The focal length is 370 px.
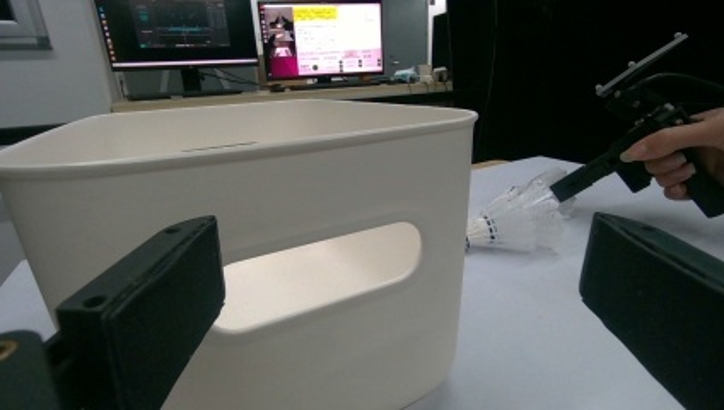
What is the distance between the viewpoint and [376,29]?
1.893 metres

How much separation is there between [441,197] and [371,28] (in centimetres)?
194.3

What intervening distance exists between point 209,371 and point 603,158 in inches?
15.74

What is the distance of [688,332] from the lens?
64mm

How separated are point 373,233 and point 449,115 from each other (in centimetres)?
13.5

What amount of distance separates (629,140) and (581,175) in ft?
0.180

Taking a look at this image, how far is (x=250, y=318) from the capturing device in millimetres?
265

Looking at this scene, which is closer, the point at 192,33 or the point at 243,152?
the point at 243,152

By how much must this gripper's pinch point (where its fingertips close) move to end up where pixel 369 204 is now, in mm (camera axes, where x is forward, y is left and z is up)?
(24, 7, 8)

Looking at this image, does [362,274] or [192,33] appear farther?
[192,33]

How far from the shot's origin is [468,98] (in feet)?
5.111

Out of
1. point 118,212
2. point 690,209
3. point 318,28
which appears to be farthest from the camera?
point 318,28

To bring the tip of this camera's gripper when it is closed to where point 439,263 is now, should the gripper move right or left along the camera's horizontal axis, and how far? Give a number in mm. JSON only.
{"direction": "right", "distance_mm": 25}

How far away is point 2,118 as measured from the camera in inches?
44.02

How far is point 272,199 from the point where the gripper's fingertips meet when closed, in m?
0.040

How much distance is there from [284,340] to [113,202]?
74 mm

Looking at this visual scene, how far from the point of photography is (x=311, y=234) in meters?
0.129

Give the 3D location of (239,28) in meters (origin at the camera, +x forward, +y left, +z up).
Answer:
(1.615, 0.538, 0.775)

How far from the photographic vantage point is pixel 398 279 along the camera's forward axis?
157mm

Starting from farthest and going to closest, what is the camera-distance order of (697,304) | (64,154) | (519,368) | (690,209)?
(690,209)
(519,368)
(64,154)
(697,304)

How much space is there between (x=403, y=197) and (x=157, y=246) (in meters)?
0.094

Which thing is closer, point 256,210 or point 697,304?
point 697,304

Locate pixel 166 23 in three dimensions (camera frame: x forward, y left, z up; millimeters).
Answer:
(1485, 793, 735)

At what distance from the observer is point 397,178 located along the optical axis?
141 millimetres

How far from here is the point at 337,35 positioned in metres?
1.826

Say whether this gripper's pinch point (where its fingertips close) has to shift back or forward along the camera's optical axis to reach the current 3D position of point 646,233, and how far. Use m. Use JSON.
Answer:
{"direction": "back", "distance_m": 0.036}

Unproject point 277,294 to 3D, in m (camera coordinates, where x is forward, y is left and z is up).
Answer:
(0.292, 0.067, -0.071)
